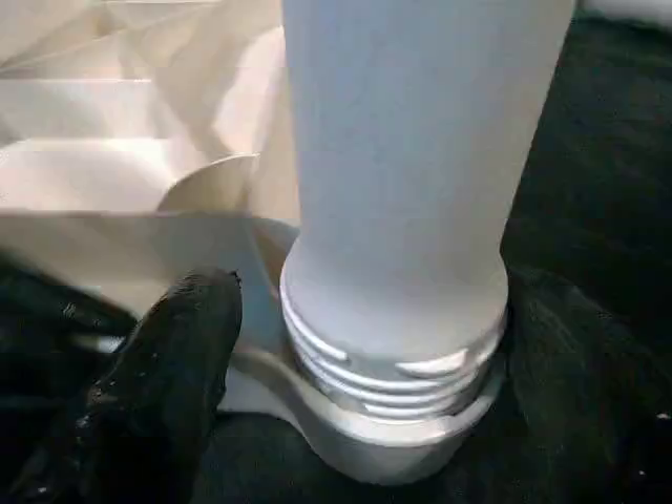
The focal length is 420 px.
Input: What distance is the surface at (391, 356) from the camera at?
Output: 7.4 cm
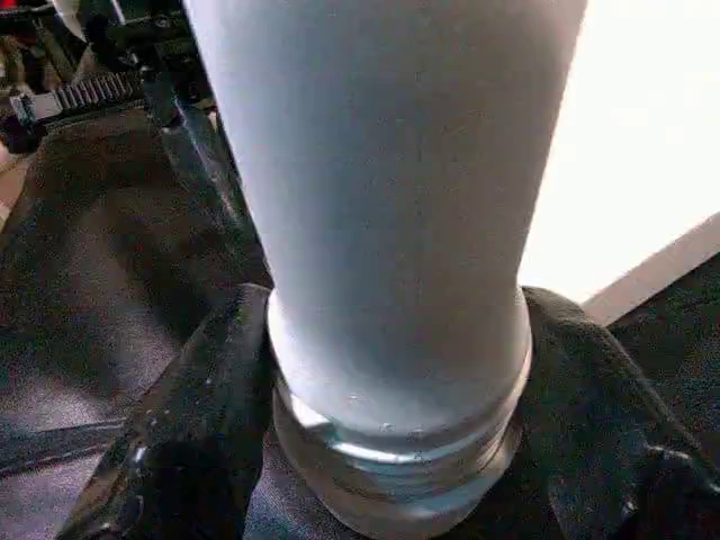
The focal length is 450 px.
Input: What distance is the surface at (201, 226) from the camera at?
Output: 20.5 cm
